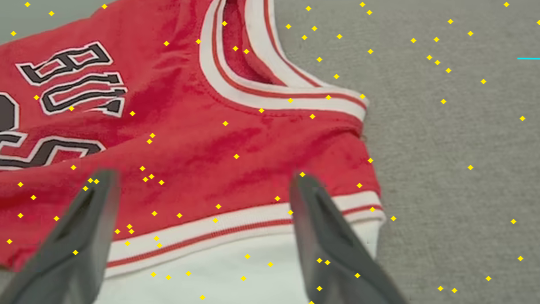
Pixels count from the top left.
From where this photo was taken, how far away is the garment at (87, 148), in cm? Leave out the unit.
22.9
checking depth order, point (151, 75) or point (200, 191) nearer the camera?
point (200, 191)
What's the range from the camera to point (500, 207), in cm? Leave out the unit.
20.4
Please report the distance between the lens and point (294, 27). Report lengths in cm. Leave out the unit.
34.0
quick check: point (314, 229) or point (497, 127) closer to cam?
point (314, 229)
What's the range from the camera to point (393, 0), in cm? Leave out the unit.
36.3
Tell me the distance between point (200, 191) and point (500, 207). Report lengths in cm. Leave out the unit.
13.5
